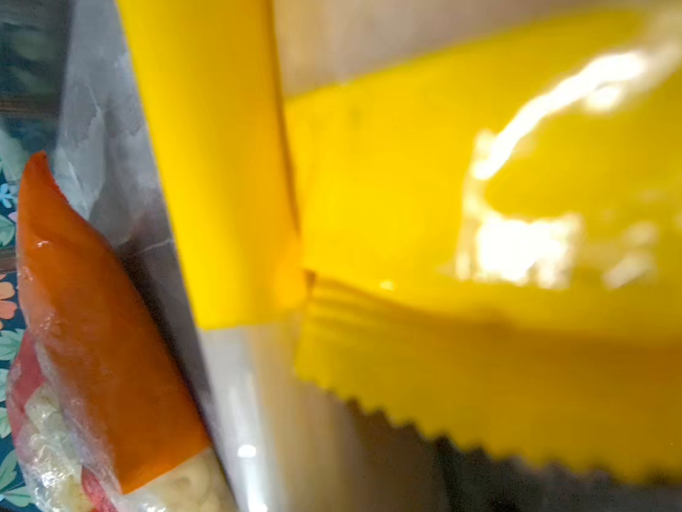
The distance between the camera and the orange bag seen at column 105, row 357 comes out to 20 centimeters.
The estimated length of the orange bag seen at column 105, row 357 is 14 centimeters.
